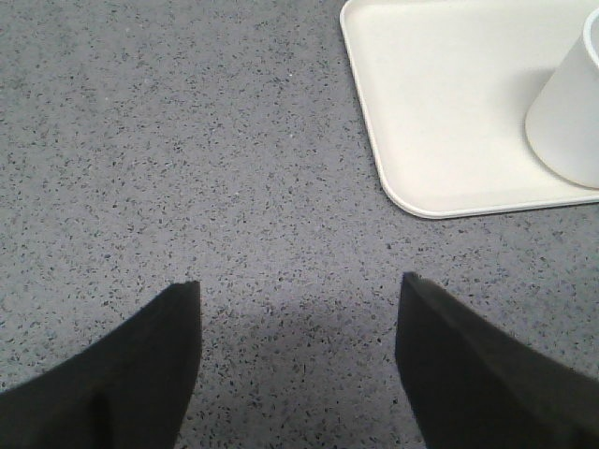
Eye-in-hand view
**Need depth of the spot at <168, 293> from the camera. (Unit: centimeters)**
approximately 10.3 centimeters

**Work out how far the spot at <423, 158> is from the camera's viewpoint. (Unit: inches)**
approximately 13.0 inches

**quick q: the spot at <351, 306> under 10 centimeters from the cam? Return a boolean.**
false

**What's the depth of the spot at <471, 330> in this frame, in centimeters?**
approximately 8.5 centimeters

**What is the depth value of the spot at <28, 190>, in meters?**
approximately 0.301 meters

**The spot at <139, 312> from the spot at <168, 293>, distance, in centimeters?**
approximately 1.0 centimeters

